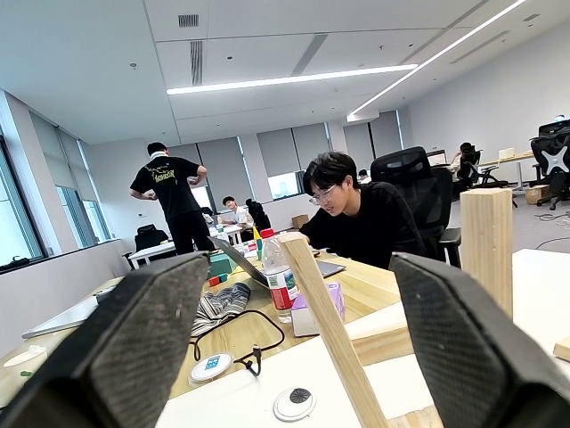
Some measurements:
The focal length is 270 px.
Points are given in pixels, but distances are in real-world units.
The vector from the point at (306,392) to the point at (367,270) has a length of 0.447 m.
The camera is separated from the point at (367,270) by 0.738 m.
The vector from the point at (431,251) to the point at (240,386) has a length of 0.928 m.
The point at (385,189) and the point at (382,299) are 0.561 m apart.
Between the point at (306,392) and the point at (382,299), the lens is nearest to the point at (306,392).
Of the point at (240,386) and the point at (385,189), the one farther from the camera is the point at (385,189).
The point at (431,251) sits 1.061 m from the camera.
